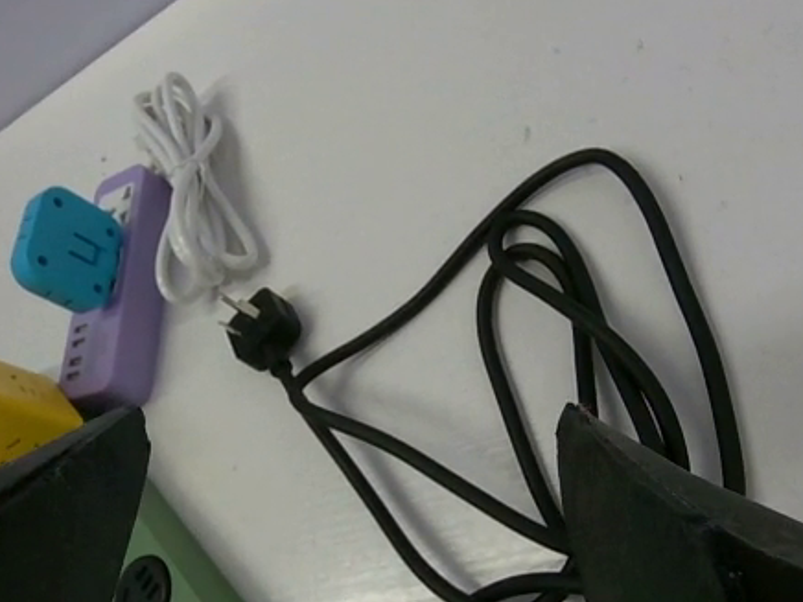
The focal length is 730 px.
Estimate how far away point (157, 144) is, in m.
0.45
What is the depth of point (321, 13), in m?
0.47
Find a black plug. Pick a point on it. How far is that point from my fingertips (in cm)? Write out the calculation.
Where the fingertips would meet: at (347, 430), depth ≈ 14.9 cm
Black plug: at (267, 326), depth ≈ 36.3 cm
Ahead = object depth - fingertip depth = 36.3 - 14.9 = 21.4 cm
Right of the fingertips ≈ -4.8 cm
Down from the fingertips ≈ -2.5 cm
Distance = √(ahead² + right² + down²) = √(21.4² + (-4.8)² + (-2.5)²) = 22.1 cm
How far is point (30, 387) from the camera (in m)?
0.40
